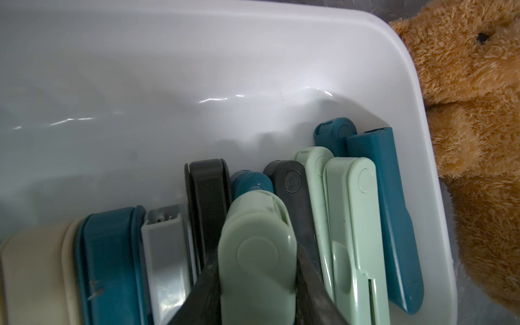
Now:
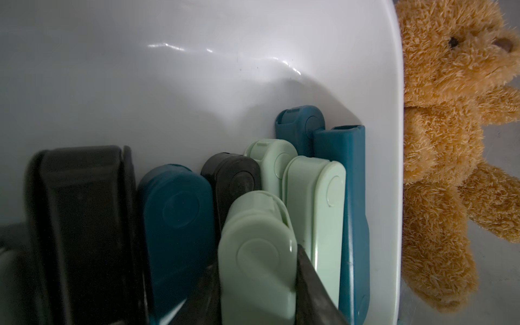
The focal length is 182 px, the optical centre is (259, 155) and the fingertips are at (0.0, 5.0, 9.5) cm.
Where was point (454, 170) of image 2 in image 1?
[518, 160]
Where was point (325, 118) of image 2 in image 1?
[356, 125]
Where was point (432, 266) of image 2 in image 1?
[508, 266]
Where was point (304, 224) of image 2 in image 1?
[343, 207]
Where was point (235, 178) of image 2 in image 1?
[287, 176]
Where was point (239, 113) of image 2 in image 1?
[285, 131]
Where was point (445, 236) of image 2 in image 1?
[519, 233]
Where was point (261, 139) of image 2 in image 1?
[304, 148]
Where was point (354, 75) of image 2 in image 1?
[375, 89]
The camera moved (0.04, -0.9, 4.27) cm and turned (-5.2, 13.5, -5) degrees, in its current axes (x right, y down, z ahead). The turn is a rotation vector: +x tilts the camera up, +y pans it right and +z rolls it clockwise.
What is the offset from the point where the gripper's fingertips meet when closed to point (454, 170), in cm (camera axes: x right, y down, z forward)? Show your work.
Same point in image 1: (518, 160)
Lens distortion: small
Corrected for the turn = (518, 160) rotated by (5.2, -13.5, 5) degrees = (419, 160)
Parallax in x = 419 - 454 = -35 px
Pixels from centre = 419 - 259 = 160 px
Depth = (focal length * move right - pixels from centre * move ahead) / parallax = (182 * 0.04 - 160 * 4.27) / (-35) = (7.28 - 683.2) / (-35) = -675.92 / (-35) = 19.3 cm
Right of the camera = (x - centre x) * depth / focal length = (454 - 259) * 19.3 / 182 = 20.7 cm
Down from the camera = (y - centre y) * depth / focal length = (170 - 155) * 19.3 / 182 = 1.6 cm
Offset = (right, down, depth) - fingertips = (20.7, 1.6, 19.3) - (0.0, 5.0, 9.5) = (20.7, -3.4, 9.8) cm
If I closed now, would that point be between the fingertips? no
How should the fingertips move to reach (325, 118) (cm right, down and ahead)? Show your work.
Same point in image 1: (356, 125)
Lens distortion: small
Corrected for the turn = (356, 125) rotated by (5.2, -13.5, 5) degrees = (310, 117)
Parallax in x = 310 - 325 = -15 px
Pixels from centre = 310 - 259 = 51 px
Depth = (focal length * move right - pixels from centre * move ahead) / parallax = (182 * 0.04 - 51 * 4.27) / (-15) = (7.28 - 217.77) / (-15) = -210.49 / (-15) = 14.0 cm
Right of the camera: about 5.1 cm
Down from the camera: about -2.7 cm
Offset = (right, down, depth) - fingertips = (5.1, -2.7, 14.0) - (0.0, 5.0, 9.5) = (5.1, -7.7, 4.5) cm
If I closed now, would that point be between the fingertips? no
